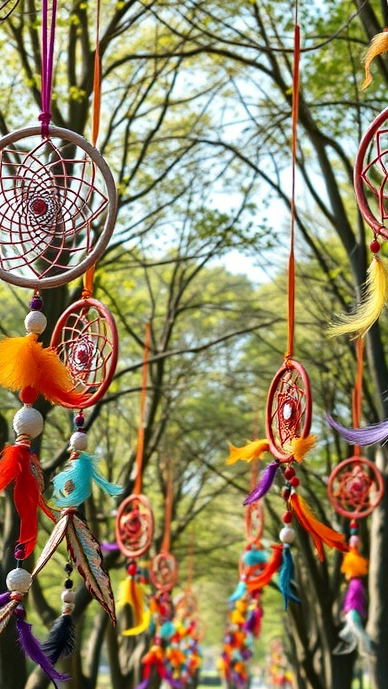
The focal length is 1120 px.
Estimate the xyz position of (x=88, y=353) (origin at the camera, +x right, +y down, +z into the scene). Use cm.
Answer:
(-38, 3, 403)

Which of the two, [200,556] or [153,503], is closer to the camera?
[153,503]

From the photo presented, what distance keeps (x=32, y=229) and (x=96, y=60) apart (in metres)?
0.85

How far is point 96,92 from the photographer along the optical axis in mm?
4003

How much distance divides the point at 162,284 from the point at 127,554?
11795 mm

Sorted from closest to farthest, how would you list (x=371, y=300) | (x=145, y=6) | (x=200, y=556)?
1. (x=371, y=300)
2. (x=145, y=6)
3. (x=200, y=556)

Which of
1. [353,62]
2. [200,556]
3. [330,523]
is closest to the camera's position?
[353,62]

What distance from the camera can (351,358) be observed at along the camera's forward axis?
15254 millimetres

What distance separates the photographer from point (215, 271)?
19955mm

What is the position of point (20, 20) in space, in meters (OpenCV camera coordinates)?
(-1.56, -2.91, 10.01)

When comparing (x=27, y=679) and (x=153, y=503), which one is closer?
(x=27, y=679)

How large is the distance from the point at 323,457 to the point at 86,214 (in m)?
16.6

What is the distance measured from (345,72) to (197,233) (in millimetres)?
2729

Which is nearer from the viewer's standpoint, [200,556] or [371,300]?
[371,300]

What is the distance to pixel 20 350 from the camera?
3405 mm

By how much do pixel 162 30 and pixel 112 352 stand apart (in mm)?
9241

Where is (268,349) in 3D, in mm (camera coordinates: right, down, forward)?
(1270, 85, 19040)

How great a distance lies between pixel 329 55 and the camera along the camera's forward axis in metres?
12.5

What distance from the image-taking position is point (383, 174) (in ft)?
11.1

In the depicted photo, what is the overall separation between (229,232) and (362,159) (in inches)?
387

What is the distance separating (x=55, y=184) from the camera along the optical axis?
3.48 metres

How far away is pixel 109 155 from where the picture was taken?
13149mm

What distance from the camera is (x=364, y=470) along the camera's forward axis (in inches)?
322
